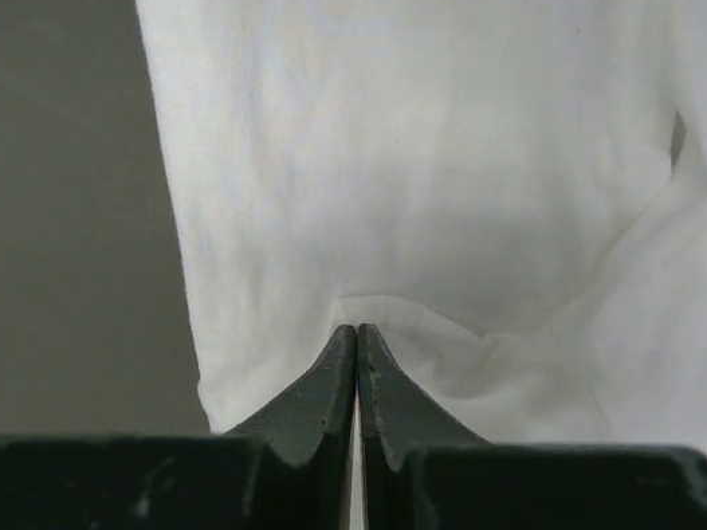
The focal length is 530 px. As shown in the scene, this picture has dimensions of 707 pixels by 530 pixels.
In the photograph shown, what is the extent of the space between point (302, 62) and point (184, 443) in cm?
11.1

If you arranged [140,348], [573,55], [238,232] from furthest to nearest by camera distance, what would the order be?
[140,348] > [238,232] > [573,55]

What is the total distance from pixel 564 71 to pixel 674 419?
11.1 cm

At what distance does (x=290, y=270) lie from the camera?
0.493 ft

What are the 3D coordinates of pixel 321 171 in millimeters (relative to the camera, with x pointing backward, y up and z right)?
(-137, 24, -8)

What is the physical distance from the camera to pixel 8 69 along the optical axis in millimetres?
136

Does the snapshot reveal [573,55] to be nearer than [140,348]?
Yes

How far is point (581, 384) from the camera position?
0.516 ft

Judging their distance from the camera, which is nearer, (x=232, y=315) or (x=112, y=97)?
(x=112, y=97)

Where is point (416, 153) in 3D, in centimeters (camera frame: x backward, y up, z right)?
(-13.4, 2.8, 1.6)

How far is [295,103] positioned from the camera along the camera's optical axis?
13.2 cm

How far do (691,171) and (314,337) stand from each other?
0.364 feet

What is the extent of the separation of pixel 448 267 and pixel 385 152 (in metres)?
0.037

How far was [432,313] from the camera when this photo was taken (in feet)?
0.506

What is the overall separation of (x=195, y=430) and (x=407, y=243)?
4.10 inches

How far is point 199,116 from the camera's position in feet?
0.438

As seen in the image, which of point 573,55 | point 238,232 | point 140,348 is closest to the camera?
point 573,55

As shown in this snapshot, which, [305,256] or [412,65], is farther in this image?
[305,256]

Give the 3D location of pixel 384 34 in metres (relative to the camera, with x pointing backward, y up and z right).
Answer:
(-0.123, 0.054, 0.007)

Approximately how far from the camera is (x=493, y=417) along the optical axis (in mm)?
161

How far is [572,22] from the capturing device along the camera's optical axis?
4.64 inches

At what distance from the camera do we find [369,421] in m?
0.084

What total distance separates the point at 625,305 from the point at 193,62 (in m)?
0.132
